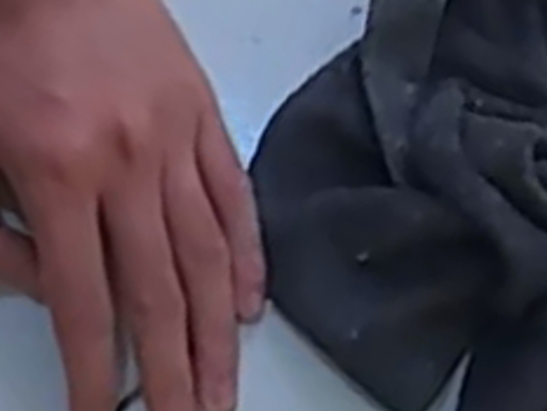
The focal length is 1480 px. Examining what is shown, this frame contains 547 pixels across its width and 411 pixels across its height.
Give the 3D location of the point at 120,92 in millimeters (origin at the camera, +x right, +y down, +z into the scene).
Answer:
(-48, -36, 470)

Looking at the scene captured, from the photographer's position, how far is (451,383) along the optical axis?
0.472 m

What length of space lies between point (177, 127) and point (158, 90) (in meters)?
0.015

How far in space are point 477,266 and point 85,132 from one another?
0.421 feet

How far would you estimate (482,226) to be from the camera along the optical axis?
0.452 m

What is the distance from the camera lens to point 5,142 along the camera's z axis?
46.1 centimetres

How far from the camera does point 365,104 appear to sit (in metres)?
0.490

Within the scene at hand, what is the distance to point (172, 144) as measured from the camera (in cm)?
46.8

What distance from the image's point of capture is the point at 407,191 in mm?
475

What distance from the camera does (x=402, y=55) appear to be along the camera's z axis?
19.51 inches

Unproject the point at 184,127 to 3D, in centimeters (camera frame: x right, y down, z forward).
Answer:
(-2.8, -2.5, 47.4)

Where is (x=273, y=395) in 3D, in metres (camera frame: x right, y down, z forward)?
(0.000, 0.063, 0.487)

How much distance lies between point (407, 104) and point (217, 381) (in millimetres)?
110

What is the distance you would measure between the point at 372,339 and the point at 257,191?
6.2 centimetres

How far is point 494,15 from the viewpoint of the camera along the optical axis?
505 millimetres

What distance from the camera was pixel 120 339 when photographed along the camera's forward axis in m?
0.469

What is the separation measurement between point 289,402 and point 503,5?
0.154 m
